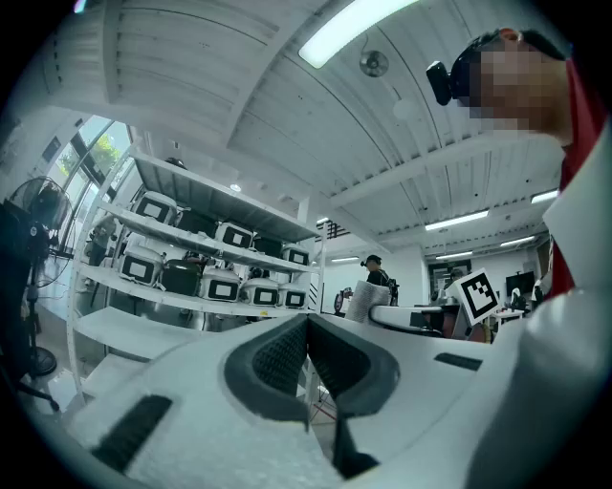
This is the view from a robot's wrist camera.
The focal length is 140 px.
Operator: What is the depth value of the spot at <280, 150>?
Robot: 5.9 ft.
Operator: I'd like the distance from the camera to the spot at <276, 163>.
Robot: 6.8 ft.
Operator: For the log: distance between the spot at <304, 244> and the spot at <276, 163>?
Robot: 4.4 ft.
